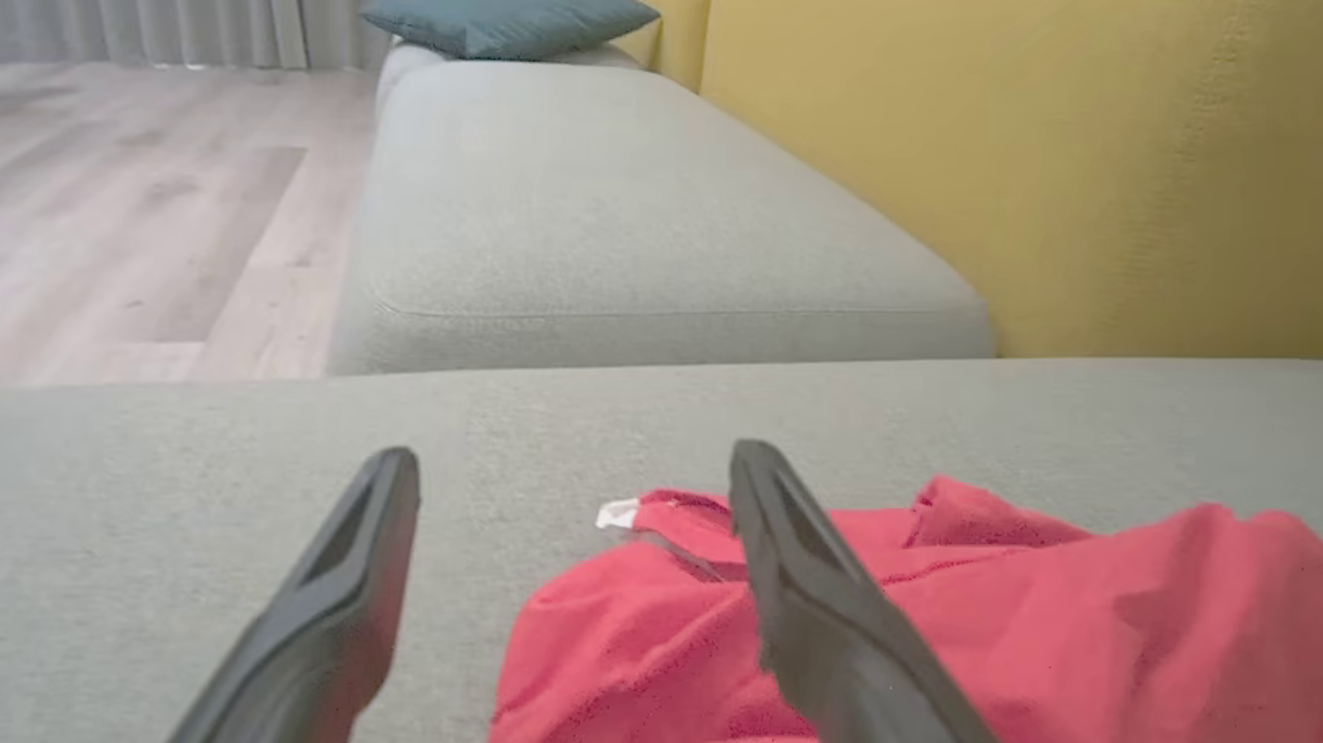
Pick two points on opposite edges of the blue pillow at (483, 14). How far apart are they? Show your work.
Real size: about 65.0 cm
Endpoints: (362, 14), (659, 14)
Size in pixels = 659 - 362 = 297 px
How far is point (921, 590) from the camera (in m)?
0.186
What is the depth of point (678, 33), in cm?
164.4
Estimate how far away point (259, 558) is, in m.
0.297
